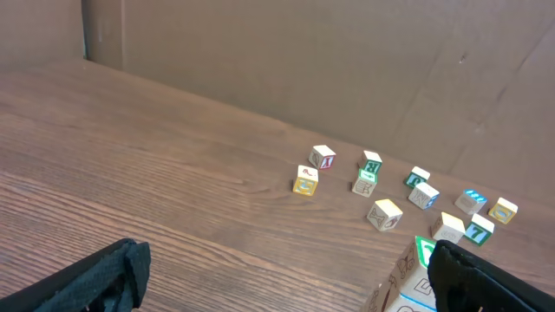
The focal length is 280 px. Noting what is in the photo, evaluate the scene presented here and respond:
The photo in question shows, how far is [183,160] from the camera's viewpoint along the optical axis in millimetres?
409

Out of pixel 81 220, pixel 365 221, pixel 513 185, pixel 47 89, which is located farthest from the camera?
pixel 513 185

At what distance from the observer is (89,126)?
1.389ft

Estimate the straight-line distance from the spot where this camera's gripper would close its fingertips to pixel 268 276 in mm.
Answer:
206

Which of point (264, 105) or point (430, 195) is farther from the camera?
point (264, 105)

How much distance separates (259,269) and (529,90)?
57.8 cm

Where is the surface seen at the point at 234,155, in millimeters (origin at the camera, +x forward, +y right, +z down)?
(457, -71, -1)

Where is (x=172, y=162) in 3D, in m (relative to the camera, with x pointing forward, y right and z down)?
(0.398, -0.151, 0.009)

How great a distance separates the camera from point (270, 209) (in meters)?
0.369

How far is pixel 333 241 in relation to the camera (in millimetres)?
348

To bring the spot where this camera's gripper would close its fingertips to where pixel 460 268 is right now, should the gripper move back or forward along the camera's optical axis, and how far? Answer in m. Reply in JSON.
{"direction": "back", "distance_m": 0.021}

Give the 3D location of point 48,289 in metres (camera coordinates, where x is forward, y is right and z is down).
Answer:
(0.061, -0.050, 0.029)

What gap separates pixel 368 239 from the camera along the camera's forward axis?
36.7cm

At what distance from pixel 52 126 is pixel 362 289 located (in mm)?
462

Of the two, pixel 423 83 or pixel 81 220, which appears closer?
pixel 81 220

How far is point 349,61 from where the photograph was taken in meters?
0.549

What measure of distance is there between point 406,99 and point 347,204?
0.908ft

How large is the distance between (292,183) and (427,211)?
231 mm

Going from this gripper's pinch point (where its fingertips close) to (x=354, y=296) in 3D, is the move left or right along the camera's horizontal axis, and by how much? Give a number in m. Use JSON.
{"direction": "right", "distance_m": 0.078}

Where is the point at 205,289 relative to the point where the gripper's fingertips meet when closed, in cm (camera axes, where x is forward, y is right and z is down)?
(15.9, -6.5, 8.7)

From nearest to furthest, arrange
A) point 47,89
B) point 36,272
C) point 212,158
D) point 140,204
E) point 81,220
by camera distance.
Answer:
1. point 36,272
2. point 81,220
3. point 140,204
4. point 212,158
5. point 47,89

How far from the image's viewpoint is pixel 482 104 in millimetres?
536

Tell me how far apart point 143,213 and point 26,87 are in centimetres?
37.2

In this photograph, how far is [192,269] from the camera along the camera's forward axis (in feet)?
0.877

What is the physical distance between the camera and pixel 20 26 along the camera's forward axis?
0.523 m

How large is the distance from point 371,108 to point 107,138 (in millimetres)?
484

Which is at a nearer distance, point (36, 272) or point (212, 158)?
point (36, 272)
